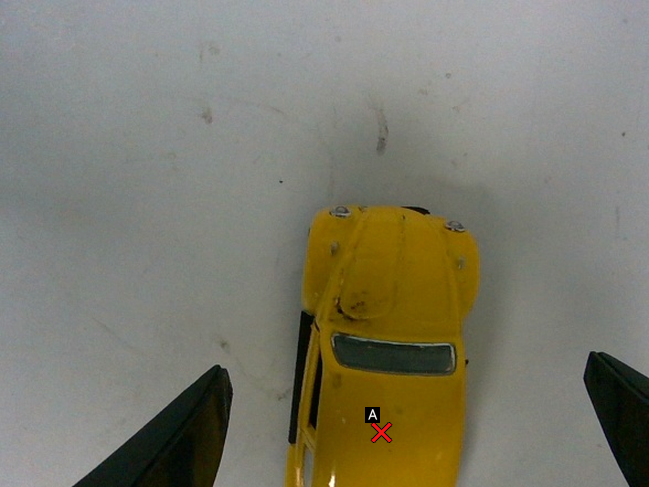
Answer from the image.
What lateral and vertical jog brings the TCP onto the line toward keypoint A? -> 2 mm to the left; 8 mm down
